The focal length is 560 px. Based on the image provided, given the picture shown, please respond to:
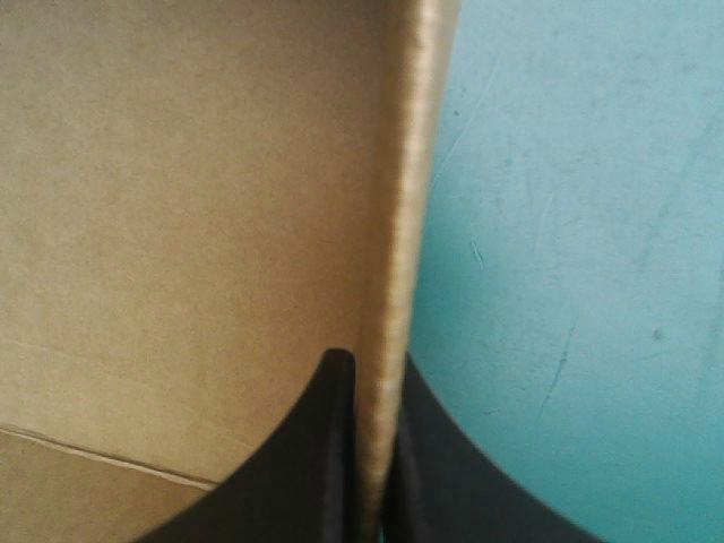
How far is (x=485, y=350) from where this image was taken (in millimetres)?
224

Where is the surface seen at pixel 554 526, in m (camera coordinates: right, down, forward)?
(0.022, 0.031, 0.063)

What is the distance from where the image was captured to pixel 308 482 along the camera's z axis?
0.236 feet

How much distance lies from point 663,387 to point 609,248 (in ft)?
0.192

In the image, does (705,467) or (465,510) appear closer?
(465,510)

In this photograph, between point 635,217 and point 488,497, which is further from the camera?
point 635,217

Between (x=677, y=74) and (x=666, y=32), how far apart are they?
16mm

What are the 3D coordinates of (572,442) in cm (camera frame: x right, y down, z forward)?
(8.5, 7.9, 22.5)

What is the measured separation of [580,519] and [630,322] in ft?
0.271

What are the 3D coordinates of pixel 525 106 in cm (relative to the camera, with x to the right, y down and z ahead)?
(6.3, -5.3, 21.6)

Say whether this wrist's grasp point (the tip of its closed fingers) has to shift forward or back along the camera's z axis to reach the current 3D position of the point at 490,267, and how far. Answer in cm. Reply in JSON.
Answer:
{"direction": "forward", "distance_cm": 9.9}

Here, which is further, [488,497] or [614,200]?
[614,200]

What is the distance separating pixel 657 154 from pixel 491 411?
0.118 metres

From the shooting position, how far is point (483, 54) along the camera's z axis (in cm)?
21.6

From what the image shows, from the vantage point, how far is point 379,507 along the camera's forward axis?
97 millimetres

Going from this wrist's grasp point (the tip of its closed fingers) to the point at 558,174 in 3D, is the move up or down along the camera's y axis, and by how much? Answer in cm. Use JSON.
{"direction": "up", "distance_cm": 5.9}

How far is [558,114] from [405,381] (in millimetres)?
151

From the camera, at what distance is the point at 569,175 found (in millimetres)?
217

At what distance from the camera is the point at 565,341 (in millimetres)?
222

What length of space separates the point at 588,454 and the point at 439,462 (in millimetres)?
175

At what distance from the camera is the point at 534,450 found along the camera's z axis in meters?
0.226

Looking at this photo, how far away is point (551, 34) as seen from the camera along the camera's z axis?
214mm

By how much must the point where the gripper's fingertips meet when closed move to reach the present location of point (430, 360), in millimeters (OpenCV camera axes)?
(27, 15, 104)

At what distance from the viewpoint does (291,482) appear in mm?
72

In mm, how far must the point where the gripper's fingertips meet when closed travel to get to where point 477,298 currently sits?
111
